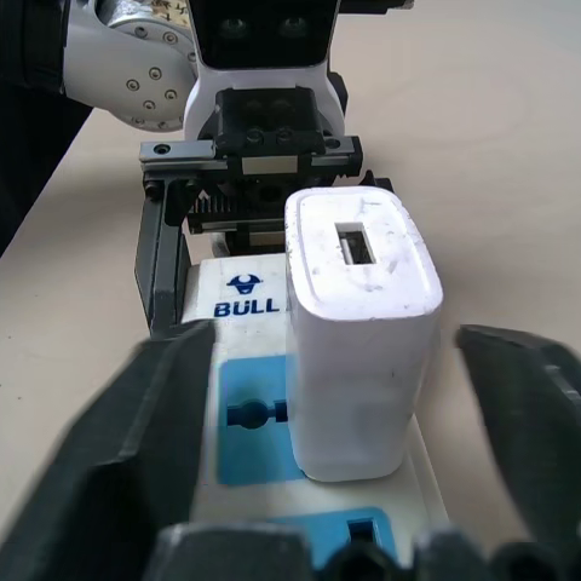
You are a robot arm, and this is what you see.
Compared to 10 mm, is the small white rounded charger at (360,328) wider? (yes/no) Yes
